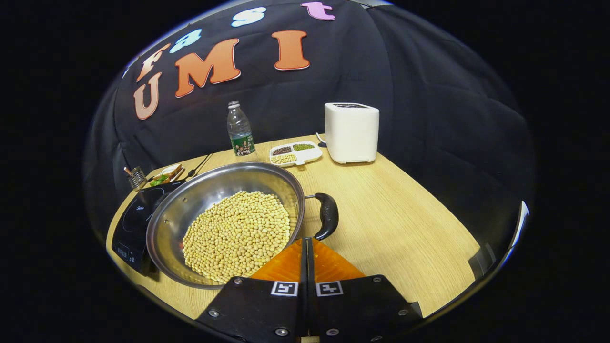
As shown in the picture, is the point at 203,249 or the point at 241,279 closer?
the point at 241,279

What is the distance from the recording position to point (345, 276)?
0.075 metres

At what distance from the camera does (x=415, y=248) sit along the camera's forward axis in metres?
0.147

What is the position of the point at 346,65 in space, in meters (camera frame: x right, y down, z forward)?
(0.192, -0.571, 0.510)

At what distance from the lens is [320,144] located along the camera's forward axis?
51.8 cm

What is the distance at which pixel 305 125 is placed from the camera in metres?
0.664

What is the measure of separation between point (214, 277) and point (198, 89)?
0.745m

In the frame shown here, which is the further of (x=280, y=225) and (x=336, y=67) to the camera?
(x=336, y=67)

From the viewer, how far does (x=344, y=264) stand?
0.088 m

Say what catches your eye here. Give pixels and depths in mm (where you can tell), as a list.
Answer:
- black induction cooktop (136, 224)
- pot (224, 221): 226 mm

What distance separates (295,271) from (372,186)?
251 millimetres

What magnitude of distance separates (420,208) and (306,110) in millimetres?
611

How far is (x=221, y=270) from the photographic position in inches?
5.58

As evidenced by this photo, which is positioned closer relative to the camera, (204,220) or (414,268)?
(414,268)

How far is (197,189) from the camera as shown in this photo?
25.1cm

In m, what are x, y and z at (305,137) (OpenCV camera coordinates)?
(0.003, -0.177, 0.610)

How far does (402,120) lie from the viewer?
1.848 ft

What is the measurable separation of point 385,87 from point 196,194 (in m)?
0.829
